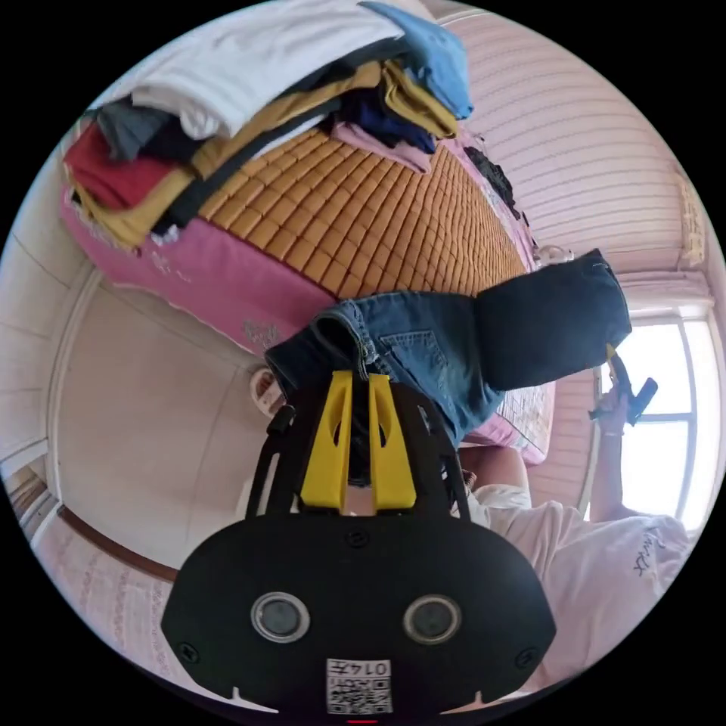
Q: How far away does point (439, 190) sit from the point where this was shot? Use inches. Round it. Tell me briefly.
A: Depth: 18 in.
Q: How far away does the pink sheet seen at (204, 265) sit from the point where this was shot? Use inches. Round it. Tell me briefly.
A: Depth: 8 in.
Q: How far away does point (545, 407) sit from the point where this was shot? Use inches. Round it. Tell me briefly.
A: Depth: 45 in.
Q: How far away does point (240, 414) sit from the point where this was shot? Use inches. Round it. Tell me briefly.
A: Depth: 27 in.
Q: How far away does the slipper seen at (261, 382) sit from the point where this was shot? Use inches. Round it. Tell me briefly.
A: Depth: 28 in.
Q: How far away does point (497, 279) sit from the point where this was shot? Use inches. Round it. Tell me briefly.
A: Depth: 25 in.
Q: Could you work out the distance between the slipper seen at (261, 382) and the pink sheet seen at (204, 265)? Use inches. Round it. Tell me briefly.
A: Roughly 22 in.
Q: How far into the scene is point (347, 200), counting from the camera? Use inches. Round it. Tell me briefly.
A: The depth is 11 in.
